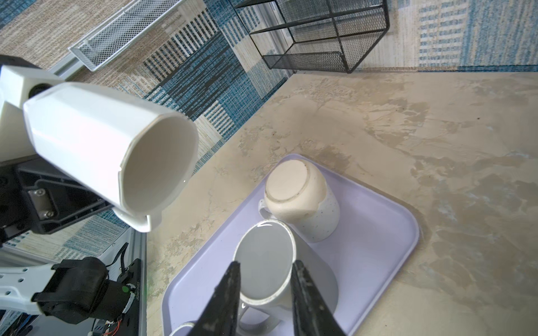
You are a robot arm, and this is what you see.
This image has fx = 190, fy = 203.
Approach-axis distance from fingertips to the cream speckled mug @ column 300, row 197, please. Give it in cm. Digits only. 12.5
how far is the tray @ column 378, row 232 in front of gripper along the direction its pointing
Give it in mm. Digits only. 120
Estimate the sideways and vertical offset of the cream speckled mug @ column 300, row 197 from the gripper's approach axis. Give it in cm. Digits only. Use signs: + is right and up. 4.4, -4.7
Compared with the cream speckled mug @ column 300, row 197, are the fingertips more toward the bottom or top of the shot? bottom
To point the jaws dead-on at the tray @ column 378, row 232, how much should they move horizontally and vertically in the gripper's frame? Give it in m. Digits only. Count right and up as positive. 0.149, -0.096
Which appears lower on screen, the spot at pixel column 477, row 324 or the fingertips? the spot at pixel column 477, row 324
